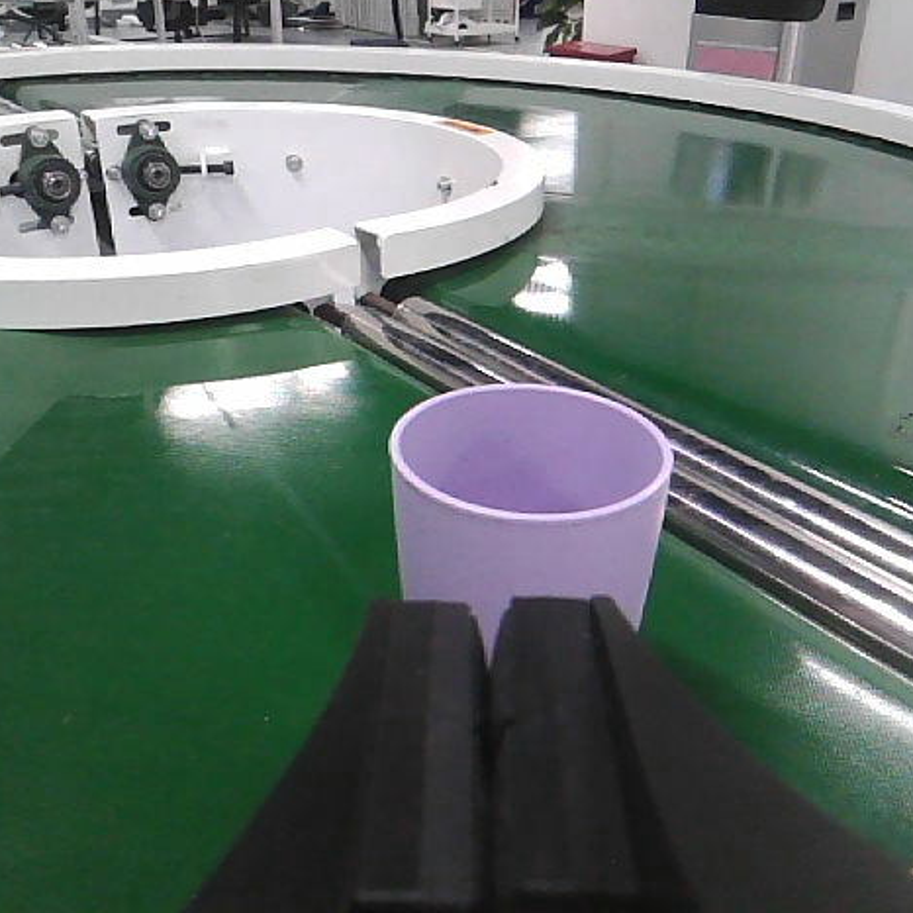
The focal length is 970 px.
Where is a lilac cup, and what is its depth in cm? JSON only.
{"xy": [529, 500], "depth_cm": 31.0}
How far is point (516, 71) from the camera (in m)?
1.510
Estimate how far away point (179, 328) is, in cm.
60.1
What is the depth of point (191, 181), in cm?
107.7
